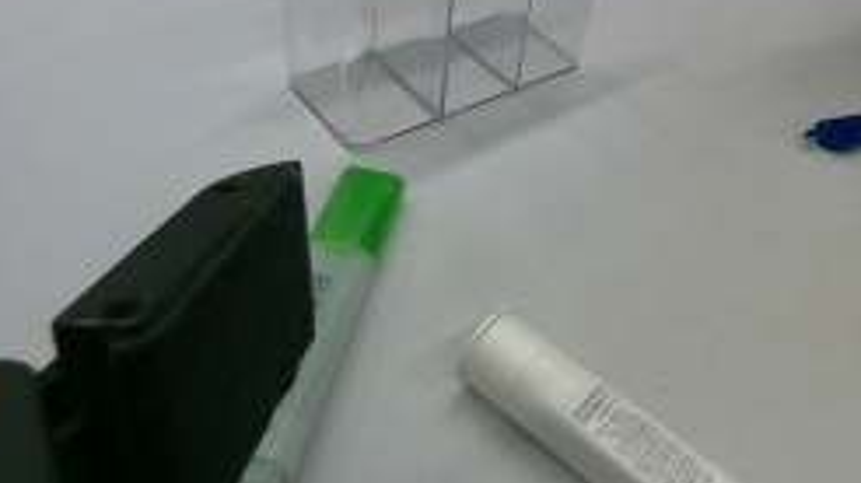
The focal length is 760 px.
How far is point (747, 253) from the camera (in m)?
0.290
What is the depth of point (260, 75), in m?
0.333
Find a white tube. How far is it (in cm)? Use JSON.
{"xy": [607, 435], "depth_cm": 19.9}
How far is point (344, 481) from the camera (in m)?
0.202
